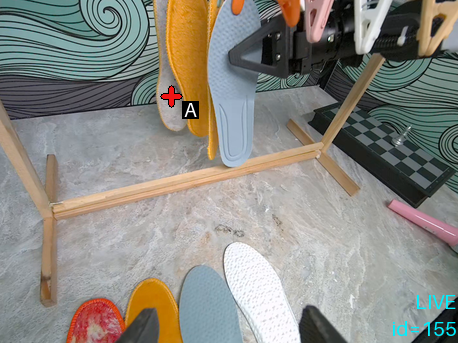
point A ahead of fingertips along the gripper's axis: 14.0 in.
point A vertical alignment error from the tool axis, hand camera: Up by 2.3 in.
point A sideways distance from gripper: Left by 4.0 in.
